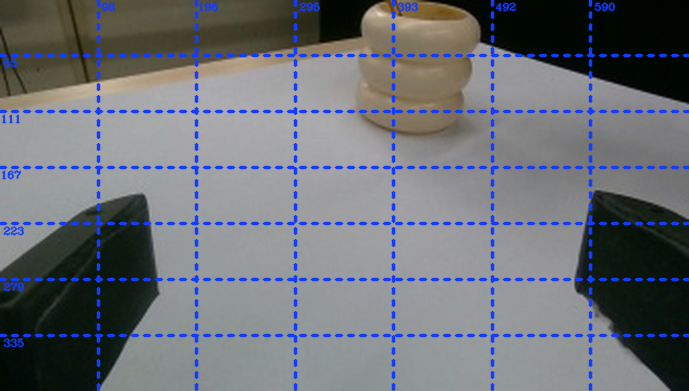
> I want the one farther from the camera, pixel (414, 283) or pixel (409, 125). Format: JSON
{"estimate": "pixel (409, 125)"}
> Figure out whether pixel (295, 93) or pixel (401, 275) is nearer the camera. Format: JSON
{"estimate": "pixel (401, 275)"}
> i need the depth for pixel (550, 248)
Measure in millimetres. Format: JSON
{"estimate_mm": 284}
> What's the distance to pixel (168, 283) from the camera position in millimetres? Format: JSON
{"estimate_mm": 229}
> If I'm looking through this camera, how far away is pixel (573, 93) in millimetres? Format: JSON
{"estimate_mm": 524}
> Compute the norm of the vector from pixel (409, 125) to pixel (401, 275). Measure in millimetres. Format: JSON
{"estimate_mm": 175}
